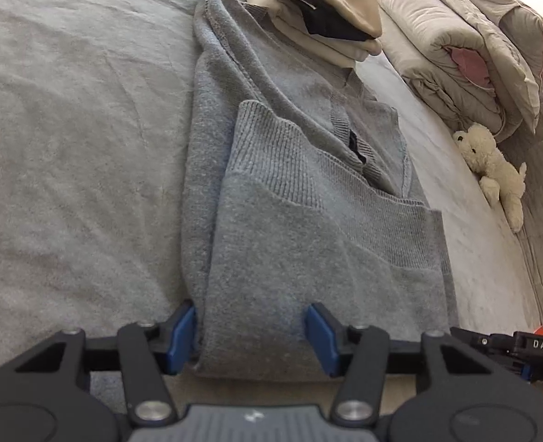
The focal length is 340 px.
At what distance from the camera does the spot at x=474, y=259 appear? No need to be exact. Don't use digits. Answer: eighteen inches
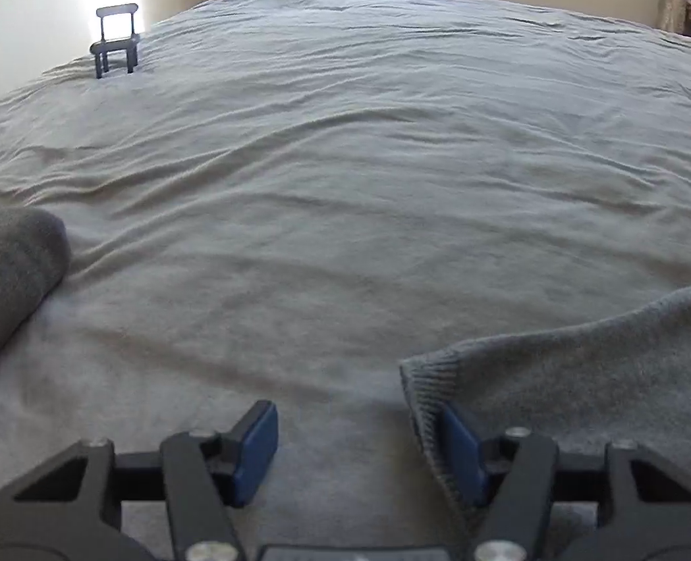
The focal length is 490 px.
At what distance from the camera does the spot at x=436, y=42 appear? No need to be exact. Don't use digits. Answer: twenty-five inches
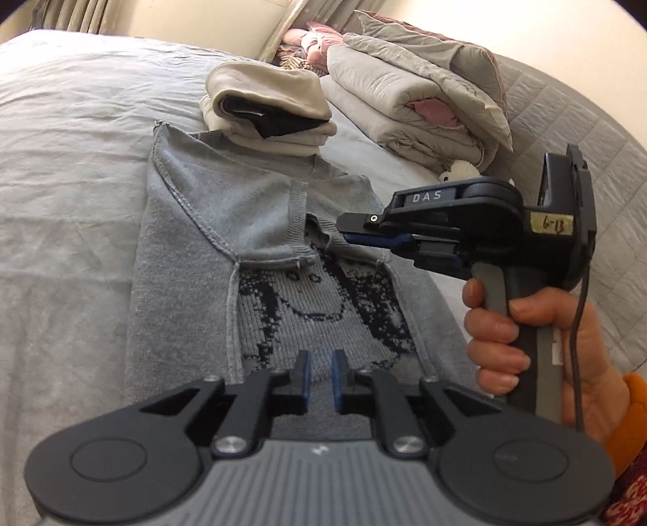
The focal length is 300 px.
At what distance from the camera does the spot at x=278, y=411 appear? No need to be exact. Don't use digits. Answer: four inches
